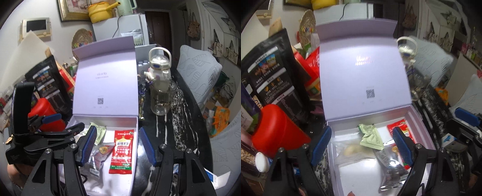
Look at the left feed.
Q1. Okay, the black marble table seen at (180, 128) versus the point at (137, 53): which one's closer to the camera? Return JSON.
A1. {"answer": "black marble table seen at (180, 128)"}

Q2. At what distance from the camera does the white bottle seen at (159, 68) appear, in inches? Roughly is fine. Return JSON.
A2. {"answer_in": 12}

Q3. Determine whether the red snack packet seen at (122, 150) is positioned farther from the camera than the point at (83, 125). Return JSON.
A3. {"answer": true}

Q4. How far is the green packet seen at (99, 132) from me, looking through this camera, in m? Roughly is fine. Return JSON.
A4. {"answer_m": 0.28}

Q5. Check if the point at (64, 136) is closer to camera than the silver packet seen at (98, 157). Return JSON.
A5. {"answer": true}

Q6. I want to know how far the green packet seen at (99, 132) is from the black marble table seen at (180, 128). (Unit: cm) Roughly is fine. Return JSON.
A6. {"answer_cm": 26}

